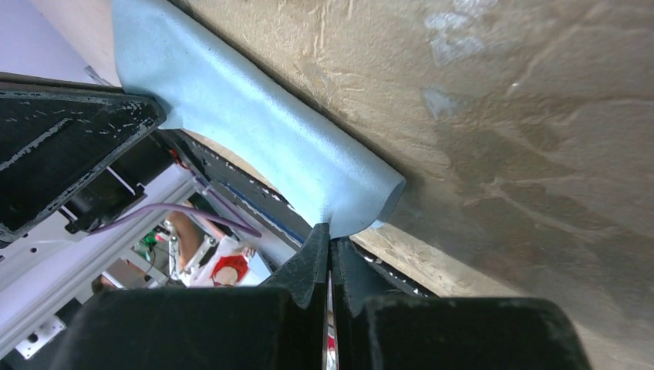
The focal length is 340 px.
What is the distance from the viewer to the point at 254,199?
32.0cm

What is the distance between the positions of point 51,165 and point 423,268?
17.2cm

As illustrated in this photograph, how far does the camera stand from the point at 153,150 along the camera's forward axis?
43.1 centimetres

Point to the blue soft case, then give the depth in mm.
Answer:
(262, 131), 132 mm

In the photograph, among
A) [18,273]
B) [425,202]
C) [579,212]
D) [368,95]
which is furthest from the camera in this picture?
[18,273]

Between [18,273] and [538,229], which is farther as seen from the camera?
[18,273]

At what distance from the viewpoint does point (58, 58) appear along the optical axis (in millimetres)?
561

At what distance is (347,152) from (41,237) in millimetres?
404

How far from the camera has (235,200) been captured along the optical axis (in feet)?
1.34

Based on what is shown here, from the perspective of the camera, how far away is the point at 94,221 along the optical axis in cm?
38.8

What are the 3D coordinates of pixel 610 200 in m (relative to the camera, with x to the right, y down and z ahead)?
(0.051, 0.002, 0.061)

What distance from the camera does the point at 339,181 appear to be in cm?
11.5

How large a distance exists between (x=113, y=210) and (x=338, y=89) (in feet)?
1.34

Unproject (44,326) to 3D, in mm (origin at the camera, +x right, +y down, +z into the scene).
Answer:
(-862, 408, 987)

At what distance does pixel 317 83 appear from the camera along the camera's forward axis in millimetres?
102

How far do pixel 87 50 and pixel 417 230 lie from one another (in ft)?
1.67

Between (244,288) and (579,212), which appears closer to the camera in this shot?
(244,288)

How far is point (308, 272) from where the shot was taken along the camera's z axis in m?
0.09
